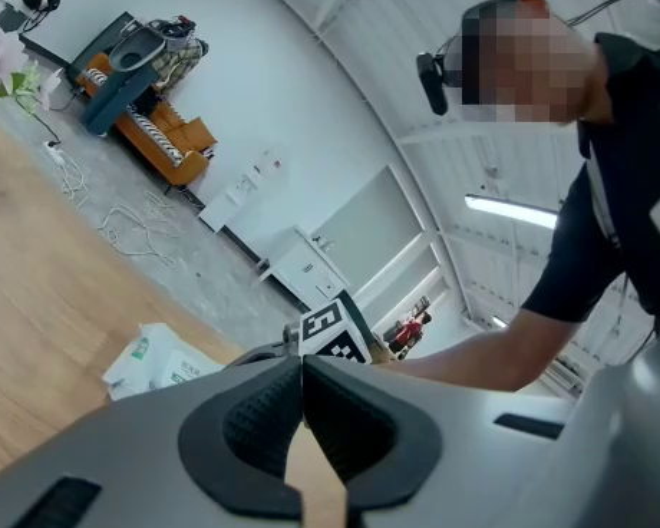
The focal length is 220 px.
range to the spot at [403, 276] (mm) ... 4177
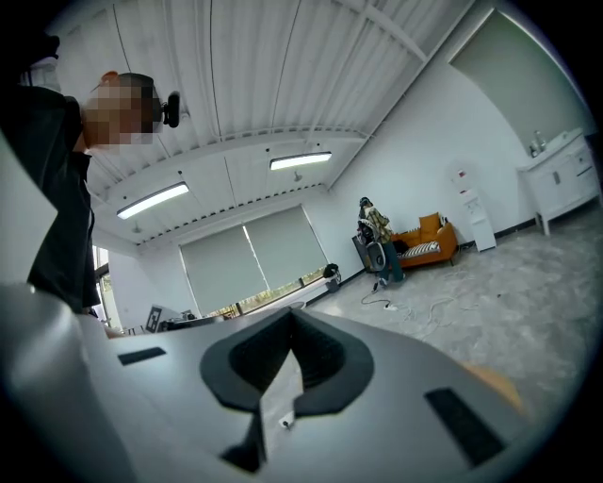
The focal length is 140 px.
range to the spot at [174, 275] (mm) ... 2699
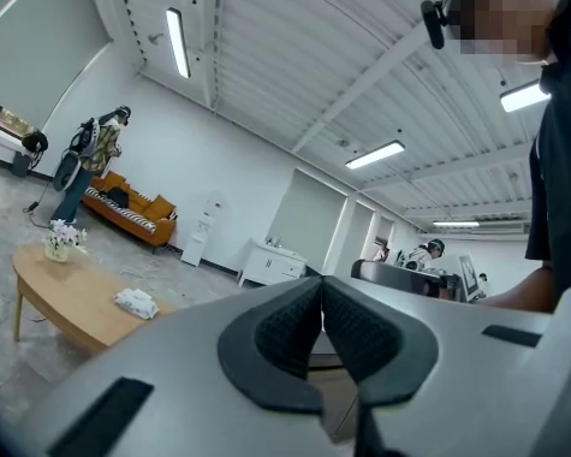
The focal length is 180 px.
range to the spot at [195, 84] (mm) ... 2673
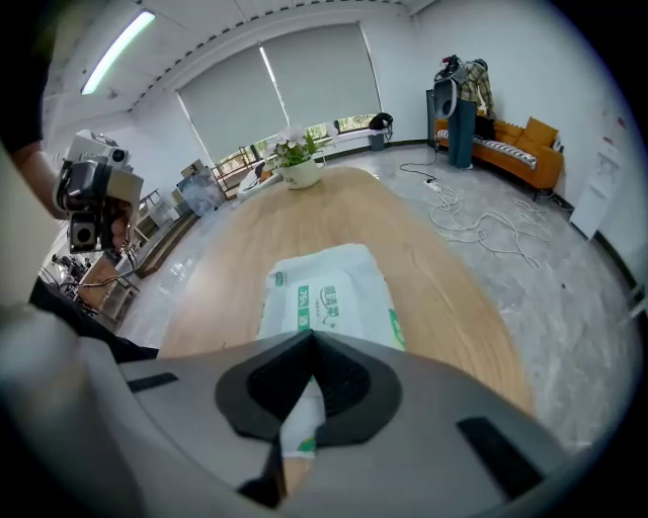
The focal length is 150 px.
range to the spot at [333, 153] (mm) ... 2599
